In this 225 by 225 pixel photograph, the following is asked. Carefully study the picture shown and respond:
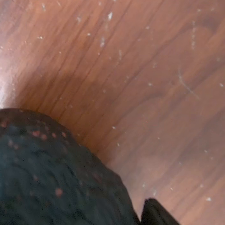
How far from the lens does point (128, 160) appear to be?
0.127 m

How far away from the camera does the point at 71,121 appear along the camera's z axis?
11.0 cm

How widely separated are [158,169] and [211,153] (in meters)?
0.029

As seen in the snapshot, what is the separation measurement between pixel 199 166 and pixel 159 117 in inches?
1.51

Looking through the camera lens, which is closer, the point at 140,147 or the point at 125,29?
the point at 125,29

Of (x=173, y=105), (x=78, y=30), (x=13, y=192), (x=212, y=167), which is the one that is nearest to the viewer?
(x=13, y=192)

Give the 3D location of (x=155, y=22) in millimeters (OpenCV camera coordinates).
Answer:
(18, -38, 100)

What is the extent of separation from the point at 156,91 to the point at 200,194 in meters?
0.069

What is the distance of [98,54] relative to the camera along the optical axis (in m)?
0.100

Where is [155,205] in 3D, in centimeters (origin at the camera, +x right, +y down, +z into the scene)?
(1.6, 3.4, 9.7)

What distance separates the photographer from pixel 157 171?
13.3 cm

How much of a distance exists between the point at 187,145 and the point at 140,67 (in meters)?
0.050

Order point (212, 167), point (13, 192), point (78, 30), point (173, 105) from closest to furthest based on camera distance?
point (13, 192)
point (78, 30)
point (173, 105)
point (212, 167)

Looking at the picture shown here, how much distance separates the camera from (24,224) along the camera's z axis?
0.236ft

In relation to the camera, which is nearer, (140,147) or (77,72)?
(77,72)

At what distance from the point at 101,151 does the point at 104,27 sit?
6.1 cm

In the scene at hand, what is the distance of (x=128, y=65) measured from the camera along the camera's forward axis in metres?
0.105

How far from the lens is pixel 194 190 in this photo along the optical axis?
0.143 metres

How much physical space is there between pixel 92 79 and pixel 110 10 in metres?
0.030

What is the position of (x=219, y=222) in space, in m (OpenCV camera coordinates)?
(0.062, 0.061, 0.157)

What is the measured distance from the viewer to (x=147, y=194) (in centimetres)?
13.9

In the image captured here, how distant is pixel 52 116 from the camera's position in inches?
4.22

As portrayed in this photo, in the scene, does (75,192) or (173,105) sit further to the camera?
(173,105)
